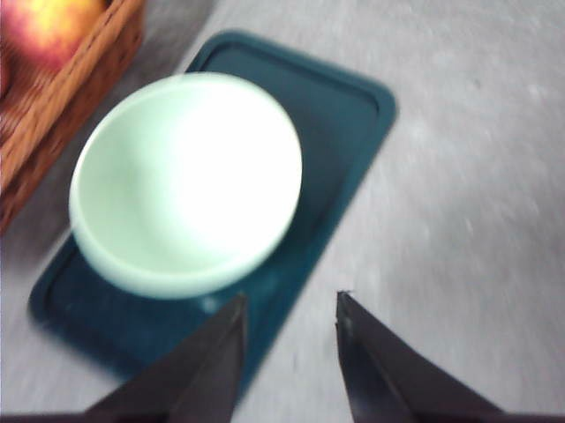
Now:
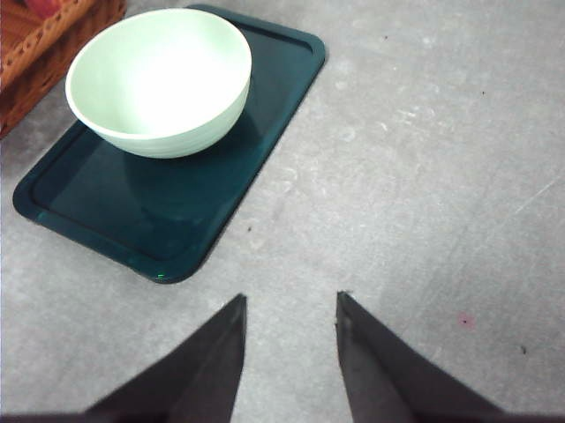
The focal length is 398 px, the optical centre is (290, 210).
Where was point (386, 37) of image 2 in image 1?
[477, 82]
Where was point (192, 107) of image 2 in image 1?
[227, 192]
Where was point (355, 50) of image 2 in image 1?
[435, 103]
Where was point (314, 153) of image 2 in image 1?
[377, 262]
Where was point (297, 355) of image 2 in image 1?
out of view
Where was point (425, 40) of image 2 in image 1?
[531, 88]
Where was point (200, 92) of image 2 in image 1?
[237, 173]
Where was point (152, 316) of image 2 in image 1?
out of view
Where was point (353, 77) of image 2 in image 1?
[431, 147]
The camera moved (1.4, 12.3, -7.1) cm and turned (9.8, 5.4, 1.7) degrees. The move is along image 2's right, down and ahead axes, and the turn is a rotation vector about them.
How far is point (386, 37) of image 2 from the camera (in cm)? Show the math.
In image 1: (477, 82)
Lens distortion: small
Without the rotation = (477, 82) rotated by (-9.8, -5.4, -1.7) degrees = (424, 153)
Parallax in y = 153 - 37 = 116 px
Pixels from centre = 153 - 210 = -57 px
Depth = (focal length * move down - pixels from centre * move ahead) / parallax = (398 * 12.3 - (-57) * (-7.1)) / 116 = (4895.4 - 404.7) / 116 = 4490.7 / 116 = 38.7 cm
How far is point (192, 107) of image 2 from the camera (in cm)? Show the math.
In image 1: (227, 192)
Lens distortion: small
Without the rotation = (227, 192) rotated by (-9.8, -5.4, -1.7) degrees = (188, 263)
Parallax in y = 263 - 107 = 156 px
Pixels from centre = 263 - 210 = 53 px
Depth = (focal length * move down - pixels from centre * move ahead) / parallax = (398 * 12.3 - 53 * (-7.1)) / 156 = (4895.4 - (-376.3)) / 156 = 5271.7 / 156 = 33.8 cm
